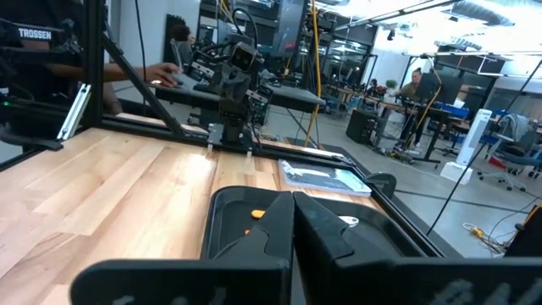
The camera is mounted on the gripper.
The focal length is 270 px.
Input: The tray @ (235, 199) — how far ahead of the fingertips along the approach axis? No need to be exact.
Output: I'd say 15 inches.
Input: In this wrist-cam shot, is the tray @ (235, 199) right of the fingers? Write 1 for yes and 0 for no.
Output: 0
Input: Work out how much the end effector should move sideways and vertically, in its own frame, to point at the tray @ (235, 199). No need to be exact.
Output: The gripper should go 3 inches left and 8 inches down.
